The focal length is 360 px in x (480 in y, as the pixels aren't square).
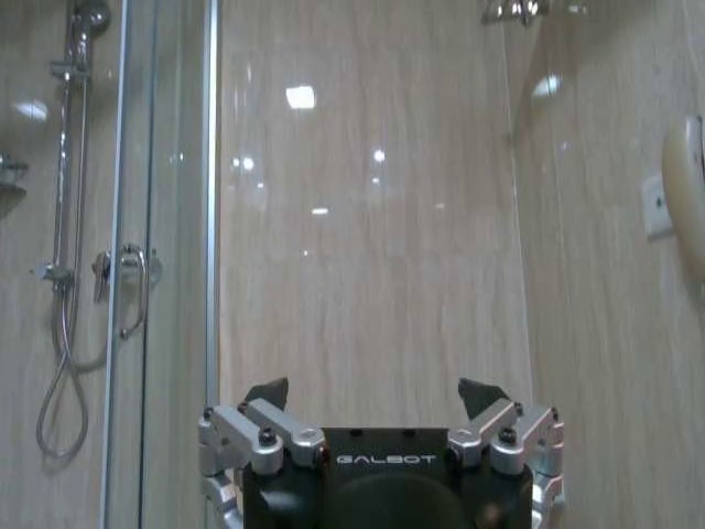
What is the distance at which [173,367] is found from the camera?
1.172 metres

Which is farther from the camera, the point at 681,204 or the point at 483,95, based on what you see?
the point at 483,95

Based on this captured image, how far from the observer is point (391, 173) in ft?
4.251

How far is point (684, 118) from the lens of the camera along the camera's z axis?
60.9cm

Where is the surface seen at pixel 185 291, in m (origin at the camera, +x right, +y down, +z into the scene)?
(-0.580, 0.056, 1.208)

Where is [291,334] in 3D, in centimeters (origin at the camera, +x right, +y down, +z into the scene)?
(-22.1, 16.5, 121.0)

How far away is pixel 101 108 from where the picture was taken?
1272 mm

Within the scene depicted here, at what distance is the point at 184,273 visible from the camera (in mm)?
1215

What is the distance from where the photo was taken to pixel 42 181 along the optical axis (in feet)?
4.022

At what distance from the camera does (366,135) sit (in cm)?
130.6

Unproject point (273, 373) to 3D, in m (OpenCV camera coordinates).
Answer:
(-0.277, 0.259, 1.191)

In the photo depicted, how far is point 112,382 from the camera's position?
0.732 meters

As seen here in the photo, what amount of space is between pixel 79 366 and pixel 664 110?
5.413ft

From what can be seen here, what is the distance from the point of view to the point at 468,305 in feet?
4.113

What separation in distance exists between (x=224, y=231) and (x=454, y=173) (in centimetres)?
83.5

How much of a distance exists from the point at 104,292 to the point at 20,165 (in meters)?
0.462

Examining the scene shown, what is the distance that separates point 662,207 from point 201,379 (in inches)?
49.73

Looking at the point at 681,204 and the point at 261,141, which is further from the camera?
the point at 261,141

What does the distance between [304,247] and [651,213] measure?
0.942 metres

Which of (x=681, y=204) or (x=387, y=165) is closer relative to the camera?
(x=681, y=204)

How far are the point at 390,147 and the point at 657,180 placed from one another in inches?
30.88
